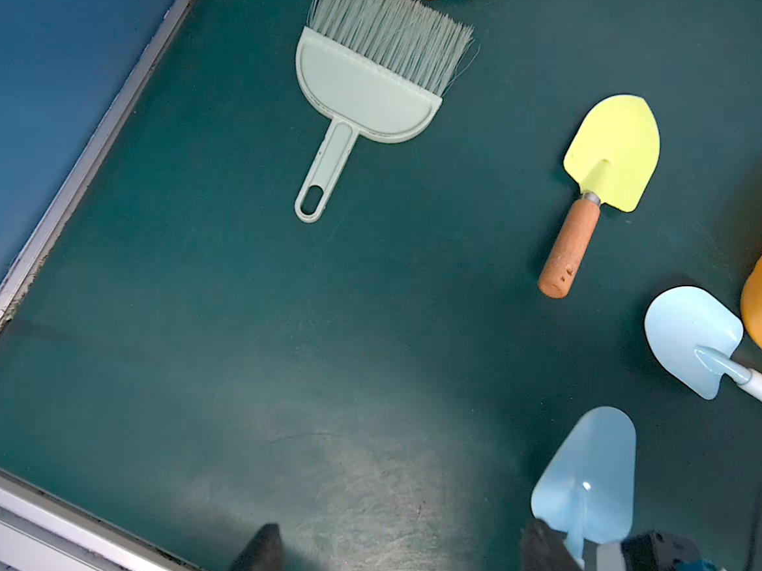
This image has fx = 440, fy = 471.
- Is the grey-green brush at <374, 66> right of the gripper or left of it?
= left
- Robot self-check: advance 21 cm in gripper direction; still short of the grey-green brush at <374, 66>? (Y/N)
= Y
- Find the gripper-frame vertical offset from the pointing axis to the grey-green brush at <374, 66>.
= up by 6.6 cm
